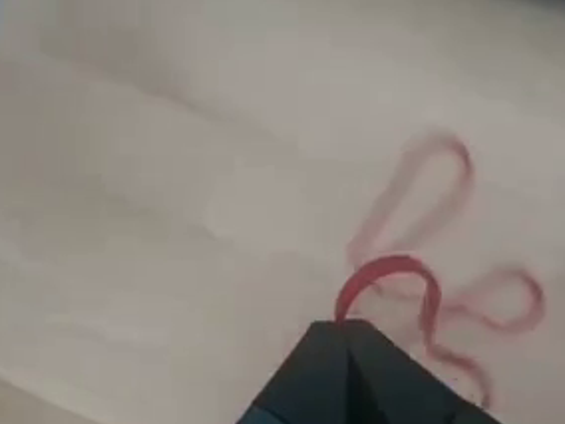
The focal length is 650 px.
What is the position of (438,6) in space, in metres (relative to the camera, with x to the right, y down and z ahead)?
(0.068, -0.089, 0.291)

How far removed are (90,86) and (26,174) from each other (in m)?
0.049

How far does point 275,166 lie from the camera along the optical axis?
281 mm

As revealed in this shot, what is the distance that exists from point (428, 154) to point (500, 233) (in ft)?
0.145

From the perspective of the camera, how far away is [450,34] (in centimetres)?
28.8

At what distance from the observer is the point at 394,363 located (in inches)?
3.45

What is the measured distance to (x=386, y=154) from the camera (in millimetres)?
278

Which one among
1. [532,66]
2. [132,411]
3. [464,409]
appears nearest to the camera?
[464,409]

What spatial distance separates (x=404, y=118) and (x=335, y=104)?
0.030 m

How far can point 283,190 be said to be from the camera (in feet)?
0.913

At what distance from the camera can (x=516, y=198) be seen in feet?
0.884

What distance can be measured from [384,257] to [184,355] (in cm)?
9.3

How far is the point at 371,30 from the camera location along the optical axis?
29.1 cm

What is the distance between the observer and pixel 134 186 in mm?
284

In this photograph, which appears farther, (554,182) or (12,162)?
(12,162)

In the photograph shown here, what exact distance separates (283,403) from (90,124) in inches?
9.54

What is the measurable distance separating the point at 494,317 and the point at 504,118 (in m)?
0.084

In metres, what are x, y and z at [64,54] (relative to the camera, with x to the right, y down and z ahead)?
(-0.101, -0.072, 0.301)

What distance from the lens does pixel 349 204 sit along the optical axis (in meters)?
0.275

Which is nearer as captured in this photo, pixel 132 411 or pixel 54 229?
pixel 132 411

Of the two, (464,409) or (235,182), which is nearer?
(464,409)

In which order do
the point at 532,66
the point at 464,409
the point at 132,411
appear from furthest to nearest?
1. the point at 532,66
2. the point at 132,411
3. the point at 464,409

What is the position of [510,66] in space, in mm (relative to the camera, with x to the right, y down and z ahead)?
(97, -62, 283)
